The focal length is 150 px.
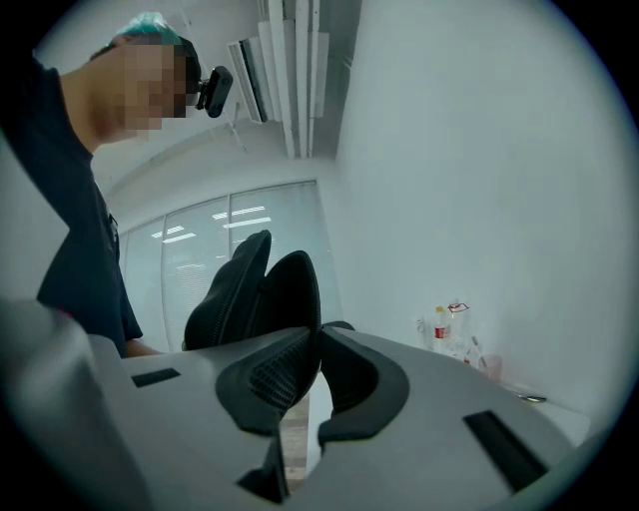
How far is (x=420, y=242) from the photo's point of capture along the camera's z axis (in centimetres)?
61.2

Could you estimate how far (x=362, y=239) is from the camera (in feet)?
4.309

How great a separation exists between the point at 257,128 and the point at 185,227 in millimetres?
1861

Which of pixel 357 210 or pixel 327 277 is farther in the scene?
pixel 327 277

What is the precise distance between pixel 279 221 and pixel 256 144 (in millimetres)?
1345

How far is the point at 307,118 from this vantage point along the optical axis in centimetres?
125.8

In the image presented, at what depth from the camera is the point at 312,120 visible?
1.283m

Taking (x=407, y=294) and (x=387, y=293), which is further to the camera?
(x=387, y=293)

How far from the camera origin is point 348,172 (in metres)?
1.402

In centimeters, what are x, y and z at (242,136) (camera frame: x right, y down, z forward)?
(-116.7, -184.8, 188.9)

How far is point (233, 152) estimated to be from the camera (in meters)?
1.839

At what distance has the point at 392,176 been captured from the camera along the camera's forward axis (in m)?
0.730

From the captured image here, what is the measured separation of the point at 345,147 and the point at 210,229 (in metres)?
1.824

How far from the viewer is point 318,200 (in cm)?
172.8

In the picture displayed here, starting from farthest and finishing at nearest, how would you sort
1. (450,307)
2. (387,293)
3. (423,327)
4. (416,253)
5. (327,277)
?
(327,277) > (387,293) > (416,253) > (423,327) > (450,307)

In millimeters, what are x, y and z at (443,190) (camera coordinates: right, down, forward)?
(467, -230, 430)

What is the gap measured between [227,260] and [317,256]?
102.2 cm
